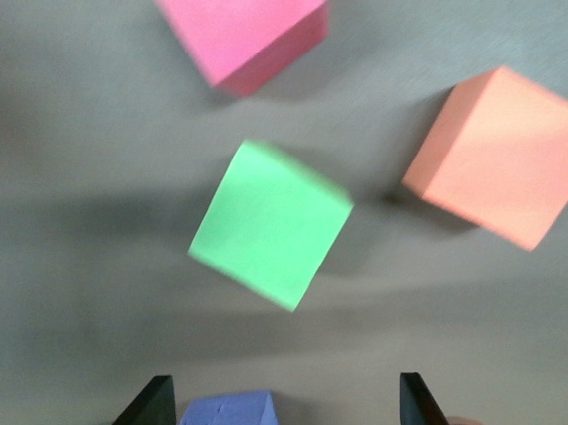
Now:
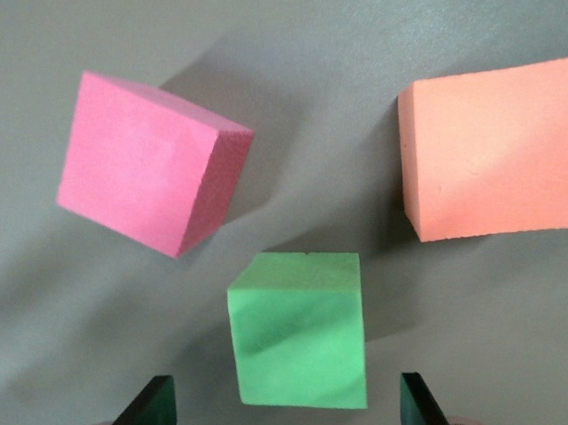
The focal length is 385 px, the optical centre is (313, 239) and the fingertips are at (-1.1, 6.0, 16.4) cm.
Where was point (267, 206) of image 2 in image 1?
[296, 105]
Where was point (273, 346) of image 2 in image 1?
[249, 216]
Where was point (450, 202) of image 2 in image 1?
[464, 178]
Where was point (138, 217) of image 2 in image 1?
[202, 26]
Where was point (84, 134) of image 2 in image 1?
out of view
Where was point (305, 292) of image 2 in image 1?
[308, 189]
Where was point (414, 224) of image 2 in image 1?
[418, 185]
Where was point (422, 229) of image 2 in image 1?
[430, 186]
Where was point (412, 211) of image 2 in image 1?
[421, 175]
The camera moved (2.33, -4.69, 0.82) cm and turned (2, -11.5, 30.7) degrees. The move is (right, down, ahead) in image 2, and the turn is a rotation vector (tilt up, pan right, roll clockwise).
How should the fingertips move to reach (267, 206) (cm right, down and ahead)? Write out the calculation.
In image 1: (296, 105)
Lens distortion: small
Without the rotation = (296, 105) rotated by (-2, 11.5, -30.7) degrees = (308, 127)
Disparity in y = 127 − 206 = -79 px
Pixels from centre = 127 − 239 = -112 px
Depth = (focal length × move down − pixels from centre × move ahead) ÷ disparity = (385 × (-4.69) − (-112) × 0.82) ÷ (-79) = (-1805.65 − (-91.84)) ÷ (-79) = -1713.81 ÷ (-79) = 21.7 cm
Right of the camera = (x − centre x) × depth ÷ focal length = (267 − 313) × 21.7 ÷ 385 = -2.6 cm
Down from the camera = (y − centre y) × depth ÷ focal length = (206 − 239) × 21.7 ÷ 385 = -1.9 cm
Offset = (right, down, depth) − fingertips = (-2.6, -1.9, 21.7) − (-1.1, 6.0, 16.4) = (-1.5, -7.9, 5.3) cm
Between the fingers? no
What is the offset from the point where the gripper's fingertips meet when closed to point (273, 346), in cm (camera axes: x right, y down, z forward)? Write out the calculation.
In image 1: (249, 216)
Lens distortion: small
Without the rotation = (249, 216) rotated by (-2, 11.5, -30.7) degrees = (324, 244)
Disparity in y = 244 − 346 = -102 px
Pixels from centre = 244 − 239 = 5 px
Depth = (focal length × move down − pixels from centre × move ahead) ÷ disparity = (385 × (-4.69) − 5 × 0.82) ÷ (-102) = (-1805.65 − 4.1) ÷ (-102) = -1809.75 ÷ (-102) = 17.7 cm
Right of the camera = (x − centre x) × depth ÷ focal length = (273 − 313) × 17.7 ÷ 385 = -1.8 cm
Down from the camera = (y − centre y) × depth ÷ focal length = (346 − 239) × 17.7 ÷ 385 = 4.9 cm
Offset = (right, down, depth) − fingertips = (-1.8, 4.9, 17.7) − (-1.1, 6.0, 16.4) = (-0.7, -1.1, 1.3) cm
Between the fingers? maybe
